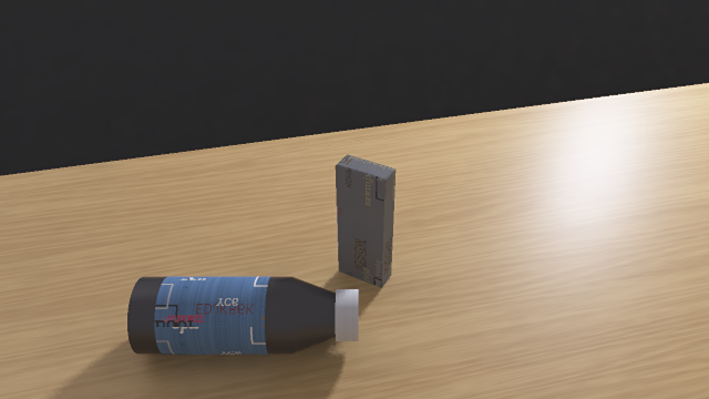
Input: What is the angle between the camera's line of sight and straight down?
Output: 53 degrees
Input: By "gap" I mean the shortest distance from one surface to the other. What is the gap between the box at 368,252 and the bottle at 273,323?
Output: 1.3 inches
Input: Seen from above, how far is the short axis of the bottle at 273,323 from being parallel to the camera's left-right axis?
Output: 89 degrees
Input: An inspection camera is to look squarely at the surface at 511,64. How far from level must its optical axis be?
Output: 0 degrees
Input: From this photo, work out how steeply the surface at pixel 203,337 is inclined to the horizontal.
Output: 76 degrees
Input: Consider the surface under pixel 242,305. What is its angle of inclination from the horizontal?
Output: 29 degrees
